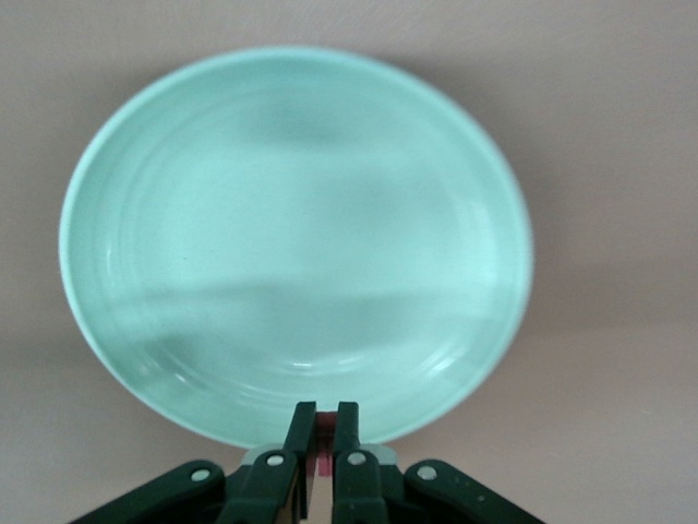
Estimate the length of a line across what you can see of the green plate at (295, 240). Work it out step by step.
Real size ≈ 19.1 cm
Opposite edges: (59, 256), (530, 237)
Apparent size = √((530 − 59)² + (256 − 237)²) = 471 px
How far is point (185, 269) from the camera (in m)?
0.194
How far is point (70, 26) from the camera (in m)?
0.152
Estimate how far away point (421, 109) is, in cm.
15.8
